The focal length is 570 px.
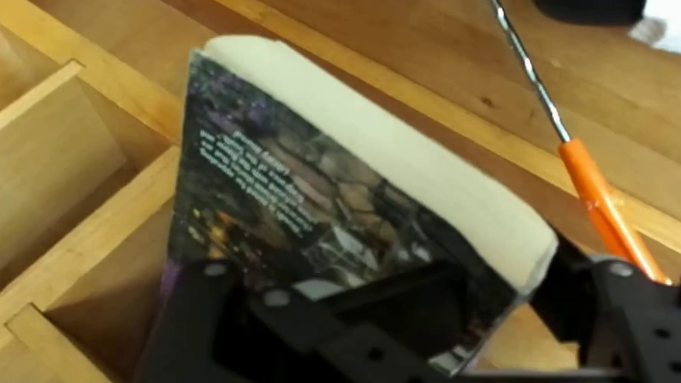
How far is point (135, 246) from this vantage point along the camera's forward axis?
20.8 centimetres

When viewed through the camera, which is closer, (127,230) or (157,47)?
(127,230)

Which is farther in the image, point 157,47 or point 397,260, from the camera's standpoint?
point 157,47

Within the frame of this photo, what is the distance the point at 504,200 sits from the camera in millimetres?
143

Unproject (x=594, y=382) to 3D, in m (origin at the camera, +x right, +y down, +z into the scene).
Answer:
(0.041, 0.031, 0.090)

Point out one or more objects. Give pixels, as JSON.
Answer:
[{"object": "blue book", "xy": [328, 181]}]

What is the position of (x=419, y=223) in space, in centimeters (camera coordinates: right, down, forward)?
(2.1, 0.8, 14.6)

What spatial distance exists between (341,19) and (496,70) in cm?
11.2

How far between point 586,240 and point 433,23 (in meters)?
0.157

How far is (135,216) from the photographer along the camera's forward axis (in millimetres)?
206

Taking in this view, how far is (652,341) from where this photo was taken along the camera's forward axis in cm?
9.1

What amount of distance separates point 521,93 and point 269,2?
194 mm

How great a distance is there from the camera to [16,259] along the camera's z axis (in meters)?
0.273

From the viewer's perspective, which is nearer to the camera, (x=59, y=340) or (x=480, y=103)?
(x=59, y=340)

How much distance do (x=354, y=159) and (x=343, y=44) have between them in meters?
0.250

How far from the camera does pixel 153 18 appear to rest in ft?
1.541

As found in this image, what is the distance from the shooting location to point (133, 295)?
0.221m

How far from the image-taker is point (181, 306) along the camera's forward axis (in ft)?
0.371
